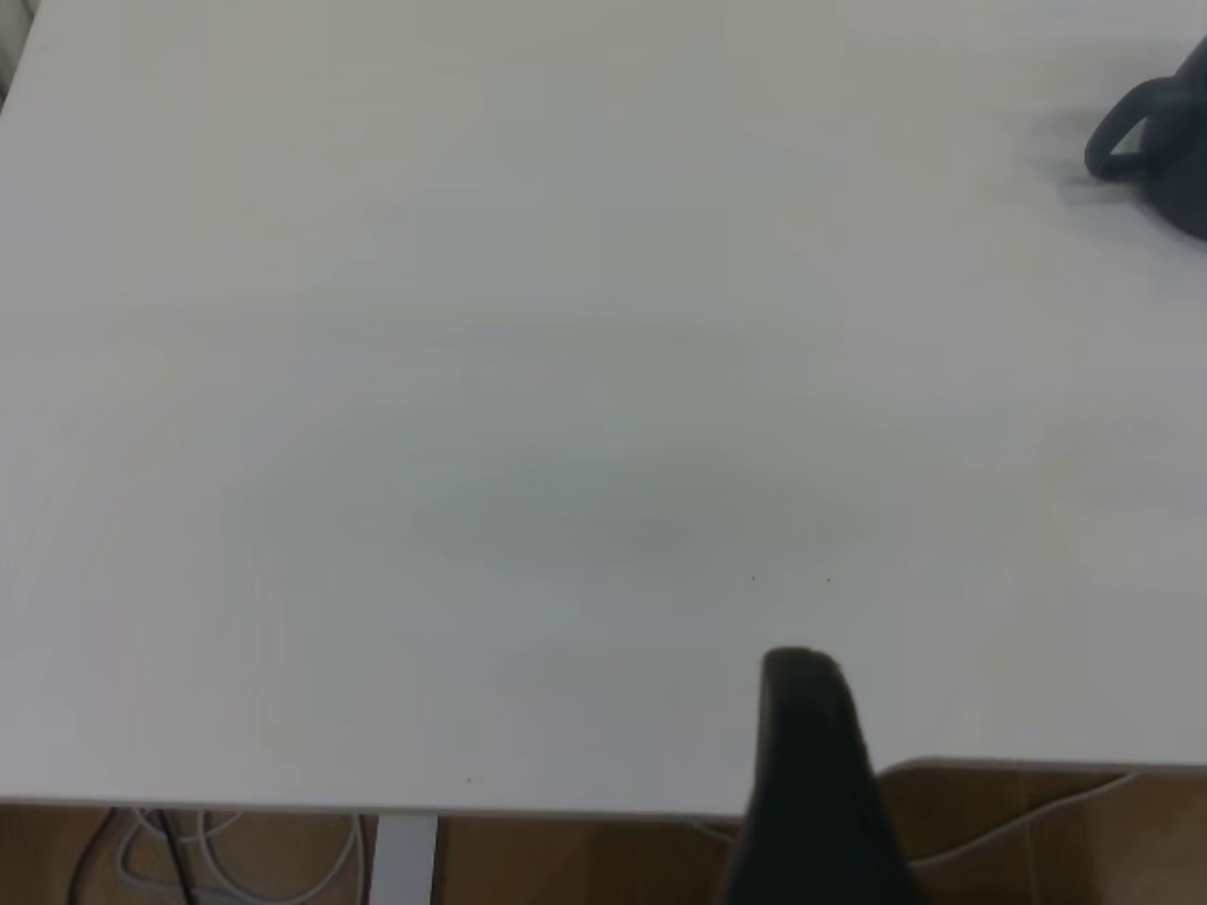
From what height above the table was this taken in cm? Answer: 45.3 cm.
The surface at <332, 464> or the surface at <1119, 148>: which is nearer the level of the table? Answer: The surface at <332, 464>.
